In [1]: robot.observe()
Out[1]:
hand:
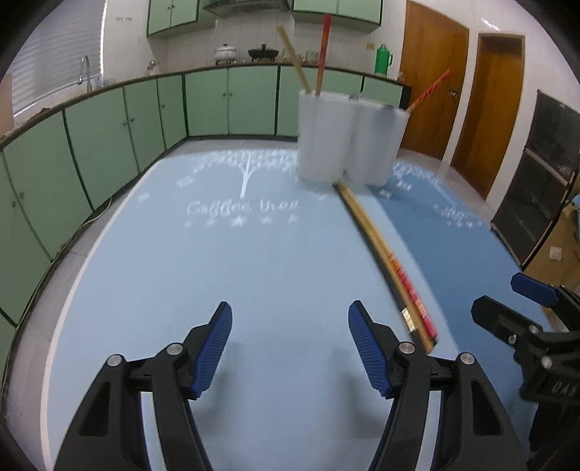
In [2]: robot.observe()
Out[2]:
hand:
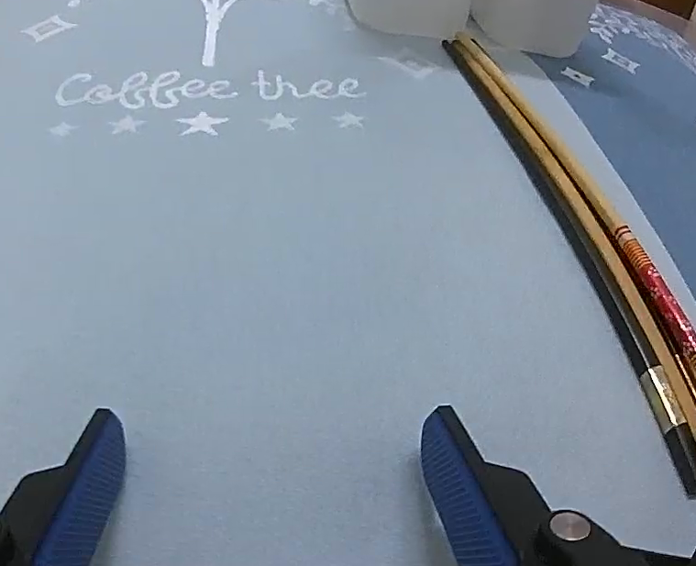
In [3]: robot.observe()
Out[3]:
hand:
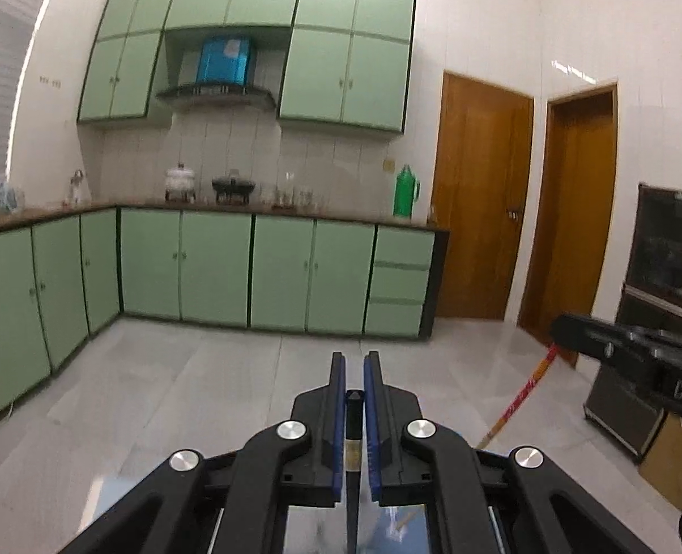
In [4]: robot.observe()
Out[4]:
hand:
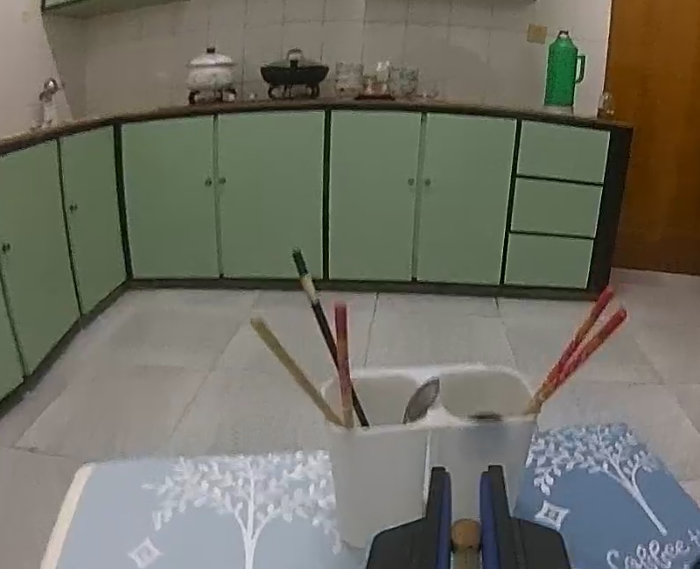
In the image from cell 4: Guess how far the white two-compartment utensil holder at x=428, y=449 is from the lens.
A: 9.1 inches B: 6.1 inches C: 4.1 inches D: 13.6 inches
D
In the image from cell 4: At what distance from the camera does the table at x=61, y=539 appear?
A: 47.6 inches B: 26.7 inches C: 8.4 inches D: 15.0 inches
D
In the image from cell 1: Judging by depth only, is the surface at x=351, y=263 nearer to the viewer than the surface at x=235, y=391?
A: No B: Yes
A
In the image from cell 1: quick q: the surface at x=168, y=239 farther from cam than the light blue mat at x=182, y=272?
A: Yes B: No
A
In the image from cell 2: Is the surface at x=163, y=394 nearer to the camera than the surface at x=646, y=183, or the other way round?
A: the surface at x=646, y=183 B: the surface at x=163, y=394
B
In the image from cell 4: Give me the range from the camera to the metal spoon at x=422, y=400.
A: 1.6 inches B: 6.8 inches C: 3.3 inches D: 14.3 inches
D
